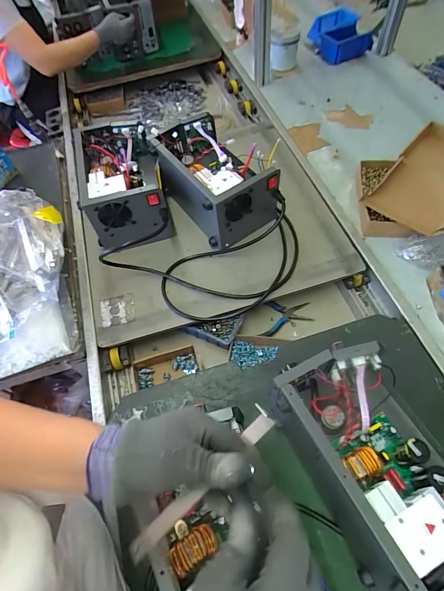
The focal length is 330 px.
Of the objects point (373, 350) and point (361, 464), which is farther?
point (373, 350)

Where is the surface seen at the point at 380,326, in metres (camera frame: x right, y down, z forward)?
(0.307, 0.061, 0.649)

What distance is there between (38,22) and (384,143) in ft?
3.683

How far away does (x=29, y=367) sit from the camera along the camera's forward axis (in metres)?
0.652

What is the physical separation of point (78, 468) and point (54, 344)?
443mm

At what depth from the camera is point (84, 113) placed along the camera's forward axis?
115.2 centimetres

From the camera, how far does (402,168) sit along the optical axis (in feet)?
2.541

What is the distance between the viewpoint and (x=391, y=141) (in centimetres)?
101.5

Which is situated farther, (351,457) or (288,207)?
(288,207)

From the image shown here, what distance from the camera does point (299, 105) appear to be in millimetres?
1033

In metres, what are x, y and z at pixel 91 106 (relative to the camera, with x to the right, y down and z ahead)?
(-0.464, -0.674, 1.189)

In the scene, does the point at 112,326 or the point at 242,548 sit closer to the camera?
the point at 242,548

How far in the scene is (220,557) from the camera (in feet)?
0.763

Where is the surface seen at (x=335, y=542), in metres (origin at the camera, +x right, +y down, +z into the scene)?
(0.164, 0.358, 0.485)

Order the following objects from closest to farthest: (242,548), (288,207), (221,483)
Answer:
(242,548) → (221,483) → (288,207)

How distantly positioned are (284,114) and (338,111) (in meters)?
0.170

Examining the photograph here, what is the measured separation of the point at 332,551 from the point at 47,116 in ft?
4.455

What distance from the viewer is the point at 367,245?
0.769 meters

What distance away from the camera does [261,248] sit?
0.760 meters

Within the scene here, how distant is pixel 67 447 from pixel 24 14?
50.54 inches

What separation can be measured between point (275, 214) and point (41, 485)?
27.68 inches

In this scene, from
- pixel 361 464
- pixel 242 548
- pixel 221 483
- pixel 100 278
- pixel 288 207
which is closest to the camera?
pixel 242 548

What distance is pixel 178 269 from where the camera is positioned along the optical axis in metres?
0.770
